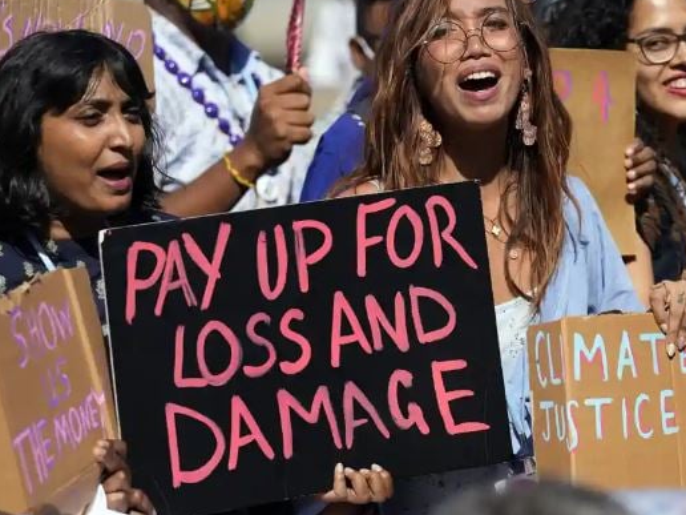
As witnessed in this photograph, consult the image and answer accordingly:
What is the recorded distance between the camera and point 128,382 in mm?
7289

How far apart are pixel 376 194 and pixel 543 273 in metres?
0.59

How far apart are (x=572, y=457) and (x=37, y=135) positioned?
1644 millimetres

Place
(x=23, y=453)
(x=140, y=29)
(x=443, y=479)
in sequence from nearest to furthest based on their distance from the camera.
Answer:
(x=23, y=453)
(x=443, y=479)
(x=140, y=29)

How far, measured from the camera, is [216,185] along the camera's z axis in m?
10.1

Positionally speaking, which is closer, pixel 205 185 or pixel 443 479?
pixel 443 479

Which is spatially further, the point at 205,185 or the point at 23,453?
the point at 205,185

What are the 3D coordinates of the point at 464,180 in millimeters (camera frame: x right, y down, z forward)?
(270, -171, 8265)

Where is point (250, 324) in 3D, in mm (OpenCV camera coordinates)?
(-186, 134, 7509)

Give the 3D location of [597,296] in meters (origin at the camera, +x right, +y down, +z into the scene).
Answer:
(0.57, 0.09, 8.34)

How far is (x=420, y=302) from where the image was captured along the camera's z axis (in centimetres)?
772

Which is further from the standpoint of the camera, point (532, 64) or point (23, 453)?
point (532, 64)

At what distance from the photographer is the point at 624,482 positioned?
7.48m

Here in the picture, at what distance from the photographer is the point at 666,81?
10.5m

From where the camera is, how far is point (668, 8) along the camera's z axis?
10.5 meters

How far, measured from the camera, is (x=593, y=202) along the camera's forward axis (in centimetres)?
866

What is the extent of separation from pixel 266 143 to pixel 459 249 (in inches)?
90.2

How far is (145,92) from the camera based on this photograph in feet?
28.5

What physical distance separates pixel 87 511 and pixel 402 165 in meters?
1.73

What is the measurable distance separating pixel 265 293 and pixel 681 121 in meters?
3.29

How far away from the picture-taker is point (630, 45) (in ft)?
34.5

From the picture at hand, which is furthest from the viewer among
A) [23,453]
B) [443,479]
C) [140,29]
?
[140,29]

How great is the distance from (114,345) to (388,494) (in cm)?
66
